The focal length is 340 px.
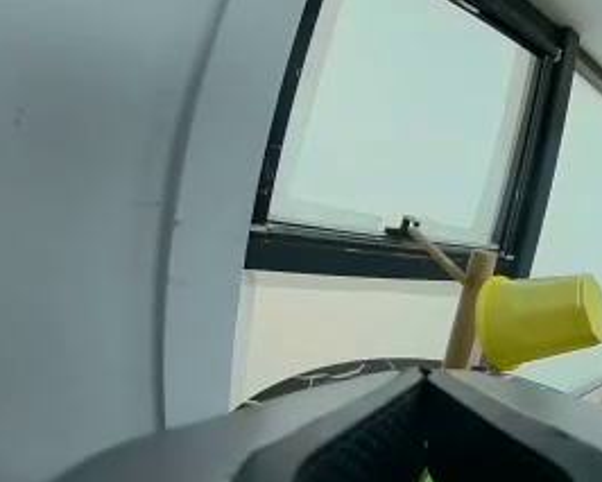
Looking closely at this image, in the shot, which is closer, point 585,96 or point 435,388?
point 435,388

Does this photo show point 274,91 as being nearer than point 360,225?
Yes

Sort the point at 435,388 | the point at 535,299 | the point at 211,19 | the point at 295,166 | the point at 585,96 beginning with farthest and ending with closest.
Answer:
the point at 585,96 → the point at 295,166 → the point at 211,19 → the point at 535,299 → the point at 435,388

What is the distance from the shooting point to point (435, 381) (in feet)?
0.311

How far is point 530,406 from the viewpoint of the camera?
72 millimetres

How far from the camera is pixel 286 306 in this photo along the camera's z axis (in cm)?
89.7

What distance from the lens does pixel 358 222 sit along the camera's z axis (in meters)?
0.913

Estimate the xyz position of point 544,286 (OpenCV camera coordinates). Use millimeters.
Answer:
(156, 34, 185)

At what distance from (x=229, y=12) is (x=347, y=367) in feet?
2.069

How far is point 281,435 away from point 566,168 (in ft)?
4.818

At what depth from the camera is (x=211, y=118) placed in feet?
1.346

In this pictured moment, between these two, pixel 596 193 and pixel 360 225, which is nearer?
pixel 360 225

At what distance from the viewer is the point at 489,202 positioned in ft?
3.344

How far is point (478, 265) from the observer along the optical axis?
0.784ft

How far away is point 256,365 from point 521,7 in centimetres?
133.5

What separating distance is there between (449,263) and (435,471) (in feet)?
0.656

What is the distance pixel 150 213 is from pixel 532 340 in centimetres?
42.7

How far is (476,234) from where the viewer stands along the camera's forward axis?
41.01 inches

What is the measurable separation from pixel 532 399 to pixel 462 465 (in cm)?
2.8

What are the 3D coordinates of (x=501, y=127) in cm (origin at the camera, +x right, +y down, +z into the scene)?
(64.4, -37.9, 95.2)

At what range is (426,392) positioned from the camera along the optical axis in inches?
3.84

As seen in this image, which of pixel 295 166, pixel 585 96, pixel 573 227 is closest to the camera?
pixel 295 166

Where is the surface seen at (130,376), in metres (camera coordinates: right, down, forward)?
(-0.243, 0.185, 0.479)
